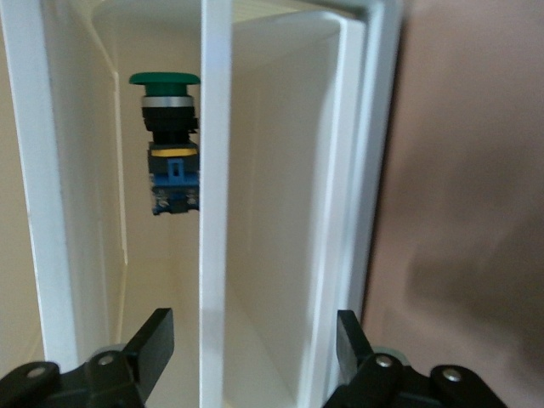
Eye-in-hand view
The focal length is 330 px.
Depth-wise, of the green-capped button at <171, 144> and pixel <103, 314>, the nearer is the green-capped button at <171, 144>.
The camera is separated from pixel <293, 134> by 21.9 cm.
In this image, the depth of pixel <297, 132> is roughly 21.3 cm.
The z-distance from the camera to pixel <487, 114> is 12.2 cm.
